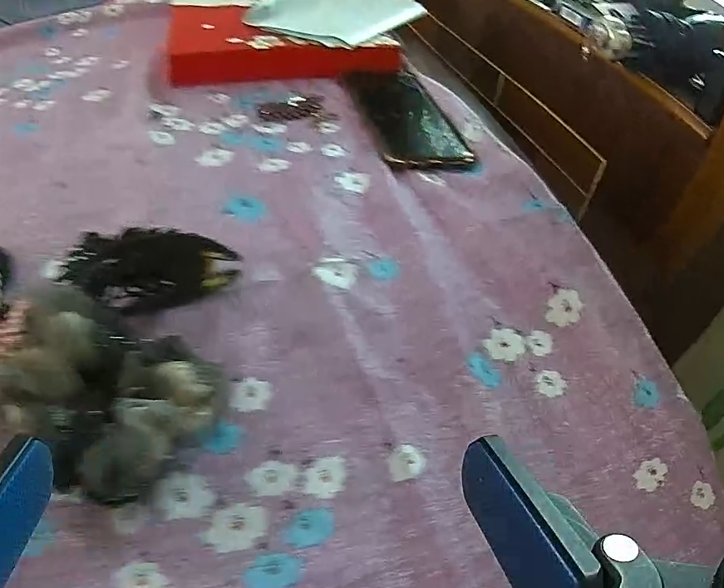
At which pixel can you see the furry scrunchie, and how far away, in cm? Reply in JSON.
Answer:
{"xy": [117, 391], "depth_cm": 19.7}

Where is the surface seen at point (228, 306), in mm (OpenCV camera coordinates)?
(-76, 7, 283)

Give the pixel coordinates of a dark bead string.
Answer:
[293, 107]

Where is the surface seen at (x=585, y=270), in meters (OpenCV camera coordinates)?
(0.160, -0.016, 0.337)

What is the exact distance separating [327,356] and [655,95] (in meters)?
0.401

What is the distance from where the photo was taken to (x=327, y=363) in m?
0.269

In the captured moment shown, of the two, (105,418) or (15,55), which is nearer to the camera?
(105,418)

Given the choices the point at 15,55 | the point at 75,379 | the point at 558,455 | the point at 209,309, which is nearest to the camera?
the point at 75,379

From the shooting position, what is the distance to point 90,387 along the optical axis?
191mm

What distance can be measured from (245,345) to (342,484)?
92 millimetres

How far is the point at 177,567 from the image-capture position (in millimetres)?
188

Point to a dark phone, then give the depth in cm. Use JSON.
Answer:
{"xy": [413, 121], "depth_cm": 43.1}

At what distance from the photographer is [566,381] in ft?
0.923

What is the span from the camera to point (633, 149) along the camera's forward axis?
462mm

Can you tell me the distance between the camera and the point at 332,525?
21.3 cm

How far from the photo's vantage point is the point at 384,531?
0.215 metres

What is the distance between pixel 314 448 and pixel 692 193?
1.370ft

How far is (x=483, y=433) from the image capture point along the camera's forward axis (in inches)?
10.02

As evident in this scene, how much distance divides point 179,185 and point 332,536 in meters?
0.262

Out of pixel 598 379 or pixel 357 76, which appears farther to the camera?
pixel 357 76
